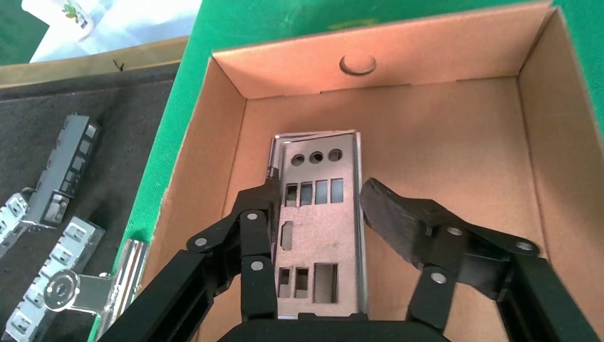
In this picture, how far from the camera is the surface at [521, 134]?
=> 6.4 inches
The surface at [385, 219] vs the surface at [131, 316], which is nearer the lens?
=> the surface at [131, 316]
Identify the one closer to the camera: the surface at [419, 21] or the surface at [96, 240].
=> the surface at [419, 21]
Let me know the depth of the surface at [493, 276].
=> 4.1 inches
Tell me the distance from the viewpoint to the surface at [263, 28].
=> 10.1 inches
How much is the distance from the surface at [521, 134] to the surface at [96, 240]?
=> 14.8 inches
